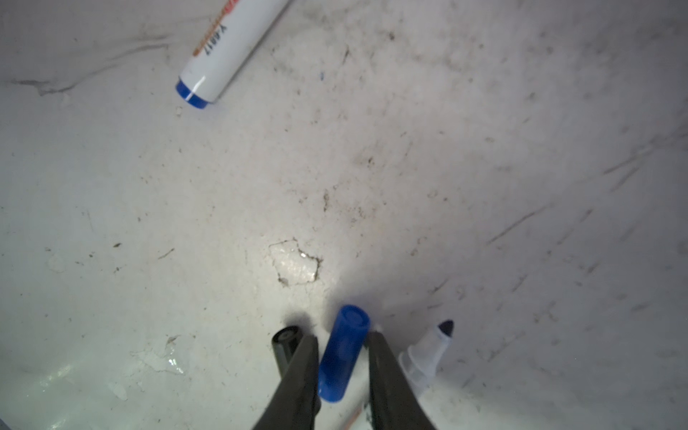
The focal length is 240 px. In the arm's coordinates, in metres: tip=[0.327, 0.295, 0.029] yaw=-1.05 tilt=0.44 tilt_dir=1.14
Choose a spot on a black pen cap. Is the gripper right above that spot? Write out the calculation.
Black pen cap: pixel (285, 344)
Going straight down, the gripper lands at: (341, 347)
Error right in the picture ≈ -0.023 m
Error up in the picture ≈ -0.003 m
Picture right, in the arm's axes = (cos(yaw), sin(yaw)) = (cos(-1.05), sin(-1.05)) = (0.498, -0.867)
Picture up, in the arm's axes = (-sin(yaw), cos(yaw)) = (0.867, 0.498)
Move = error right × picture right + error up × picture up = -0.023 × (0.498, -0.867) + (-0.003) × (0.867, 0.498) = (-0.014, 0.018) m
New position = tip + move = (0.327, 0.295) + (-0.014, 0.018) = (0.313, 0.313) m
Distance to move = √((-0.014)² + 0.018²) = 0.023 m
Lined up (within 0.02 m)? 0.023 ≥ 0.02, so no
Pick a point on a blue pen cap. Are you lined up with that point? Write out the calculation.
Blue pen cap: pixel (344, 353)
Going straight down, the gripper lands at: (341, 347)
Error right in the picture ≈ 0.003 m
Error up in the picture ≈ -0.001 m
Picture right, in the arm's axes = (cos(yaw), sin(yaw)) = (cos(-1.05), sin(-1.05)) = (0.498, -0.867)
Picture up, in the arm's axes = (-sin(yaw), cos(yaw)) = (0.867, 0.498)
Move = error right × picture right + error up × picture up = 0.003 × (0.498, -0.867) + (-0.001) × (0.867, 0.498) = (0.001, -0.003) m
New position = tip + move = (0.327, 0.295) + (0.001, -0.003) = (0.328, 0.292) m
Distance to move = √(0.001² + (-0.003)²) = 0.003 m
Lined up (within 0.02 m)? 0.003 < 0.02, so yes
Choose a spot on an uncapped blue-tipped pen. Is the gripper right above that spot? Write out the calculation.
Uncapped blue-tipped pen: pixel (428, 353)
Going straight down, the gripper lands at: (341, 347)
Error right in the picture ≈ 0.033 m
Error up in the picture ≈ -0.002 m
Picture right, in the arm's axes = (cos(yaw), sin(yaw)) = (cos(-1.05), sin(-1.05)) = (0.498, -0.867)
Picture up, in the arm's axes = (-sin(yaw), cos(yaw)) = (0.867, 0.498)
Move = error right × picture right + error up × picture up = 0.033 × (0.498, -0.867) + (-0.002) × (0.867, 0.498) = (0.015, -0.030) m
New position = tip + move = (0.327, 0.295) + (0.015, -0.030) = (0.342, 0.265) m
Distance to move = √(0.015² + (-0.030)²) = 0.034 m
Lined up (within 0.02 m)? 0.034 ≥ 0.02, so no
